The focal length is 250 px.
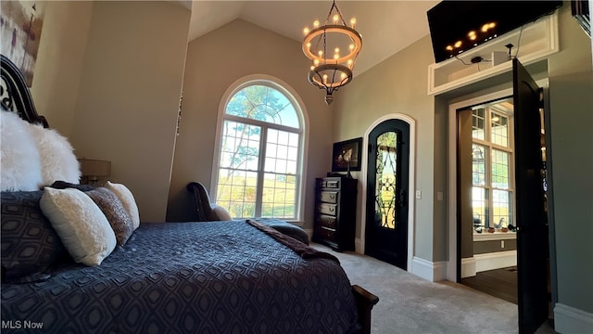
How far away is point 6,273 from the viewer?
0.83m

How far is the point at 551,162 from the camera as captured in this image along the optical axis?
227cm

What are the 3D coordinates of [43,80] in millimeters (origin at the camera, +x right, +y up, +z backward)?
(-2184, 746, -2195)

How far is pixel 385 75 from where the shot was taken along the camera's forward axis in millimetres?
4324

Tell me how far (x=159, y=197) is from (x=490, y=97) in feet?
13.7

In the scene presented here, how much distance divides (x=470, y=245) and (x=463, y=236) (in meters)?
0.21

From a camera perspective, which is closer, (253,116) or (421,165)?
(421,165)

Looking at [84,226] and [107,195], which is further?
[107,195]

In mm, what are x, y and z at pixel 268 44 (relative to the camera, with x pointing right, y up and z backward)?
(-556, 2417, -5016)

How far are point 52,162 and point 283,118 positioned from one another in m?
3.87

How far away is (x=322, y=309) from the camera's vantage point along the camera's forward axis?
3.76 ft

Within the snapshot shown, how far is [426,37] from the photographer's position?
12.0 feet

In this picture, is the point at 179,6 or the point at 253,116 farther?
the point at 253,116

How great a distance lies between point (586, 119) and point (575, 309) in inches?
60.1

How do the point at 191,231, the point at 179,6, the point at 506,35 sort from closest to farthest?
the point at 191,231 → the point at 506,35 → the point at 179,6

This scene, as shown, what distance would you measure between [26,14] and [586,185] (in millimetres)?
4403

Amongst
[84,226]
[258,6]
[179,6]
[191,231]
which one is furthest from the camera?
[258,6]

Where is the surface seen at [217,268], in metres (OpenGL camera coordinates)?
(-0.34, -0.44, -1.10)

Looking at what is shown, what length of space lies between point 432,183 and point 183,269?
10.7 feet

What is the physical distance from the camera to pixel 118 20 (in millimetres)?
3006

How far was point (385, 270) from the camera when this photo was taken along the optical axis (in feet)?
11.5

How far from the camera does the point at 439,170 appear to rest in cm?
345

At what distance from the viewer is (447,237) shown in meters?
3.39
